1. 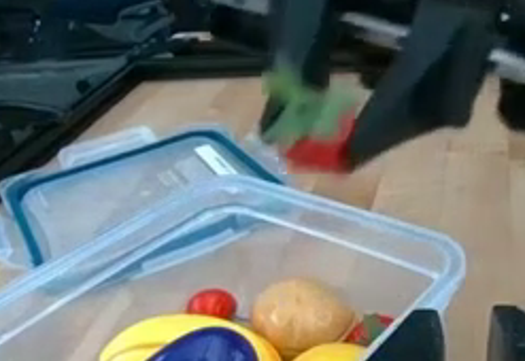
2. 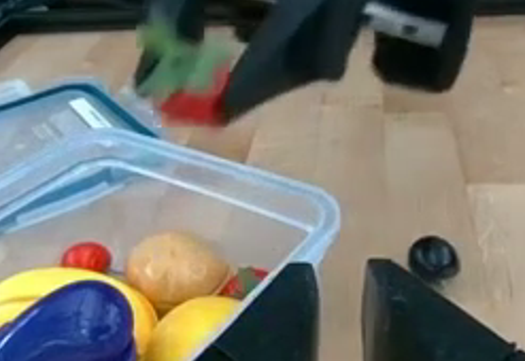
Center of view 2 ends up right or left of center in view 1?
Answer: Right.
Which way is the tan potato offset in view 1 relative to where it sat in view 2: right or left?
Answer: Right.
